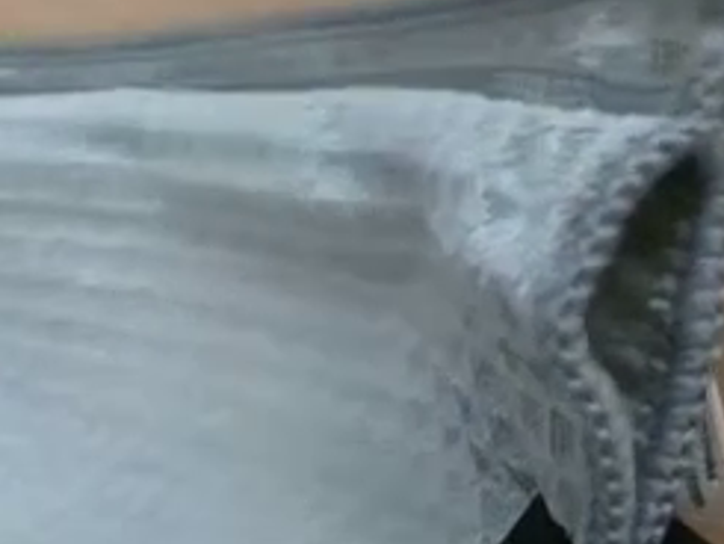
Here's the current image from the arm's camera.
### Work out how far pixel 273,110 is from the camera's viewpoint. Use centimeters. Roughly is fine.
16 centimeters

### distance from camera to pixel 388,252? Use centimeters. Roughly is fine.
15 centimeters

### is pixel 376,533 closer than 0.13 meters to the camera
nope

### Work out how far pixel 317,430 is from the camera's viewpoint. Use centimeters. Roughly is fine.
17 centimeters

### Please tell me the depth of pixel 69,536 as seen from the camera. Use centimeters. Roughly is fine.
20 centimeters

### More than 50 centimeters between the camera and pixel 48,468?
nope

